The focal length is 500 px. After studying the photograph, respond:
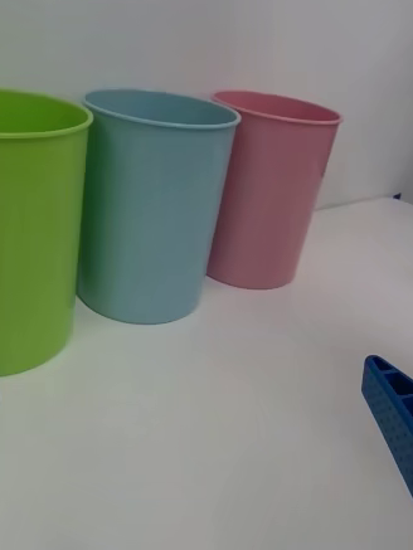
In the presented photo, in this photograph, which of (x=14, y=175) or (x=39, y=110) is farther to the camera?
(x=39, y=110)

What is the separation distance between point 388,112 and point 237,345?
64.8 centimetres

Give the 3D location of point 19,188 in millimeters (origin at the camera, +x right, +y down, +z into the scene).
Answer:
(-142, -66, 366)

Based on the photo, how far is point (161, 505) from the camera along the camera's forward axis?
0.364 meters

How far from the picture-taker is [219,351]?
529mm

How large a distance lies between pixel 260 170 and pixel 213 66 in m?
0.176

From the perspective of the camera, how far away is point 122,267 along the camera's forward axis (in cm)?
51.4

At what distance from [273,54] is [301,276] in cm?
32.0

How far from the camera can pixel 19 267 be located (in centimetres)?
40.1

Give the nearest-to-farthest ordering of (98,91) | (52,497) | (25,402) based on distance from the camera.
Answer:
(52,497) < (25,402) < (98,91)

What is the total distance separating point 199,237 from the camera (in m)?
0.523

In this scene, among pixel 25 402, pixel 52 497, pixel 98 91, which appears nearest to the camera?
pixel 52 497

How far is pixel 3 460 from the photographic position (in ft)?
1.224

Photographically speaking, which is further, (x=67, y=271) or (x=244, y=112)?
(x=244, y=112)

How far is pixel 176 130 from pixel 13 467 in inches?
11.95

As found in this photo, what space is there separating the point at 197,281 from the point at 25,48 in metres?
0.307

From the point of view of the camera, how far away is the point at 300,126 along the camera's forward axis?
1.804ft

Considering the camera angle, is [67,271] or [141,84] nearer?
[67,271]

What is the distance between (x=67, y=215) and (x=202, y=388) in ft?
0.666

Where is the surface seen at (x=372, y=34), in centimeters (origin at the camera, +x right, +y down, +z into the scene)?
(27.9, -40.4, 81.0)

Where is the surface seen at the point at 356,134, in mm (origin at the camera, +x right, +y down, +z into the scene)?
(281, -264, 917)

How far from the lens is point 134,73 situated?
0.569 m

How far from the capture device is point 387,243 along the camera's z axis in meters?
0.858
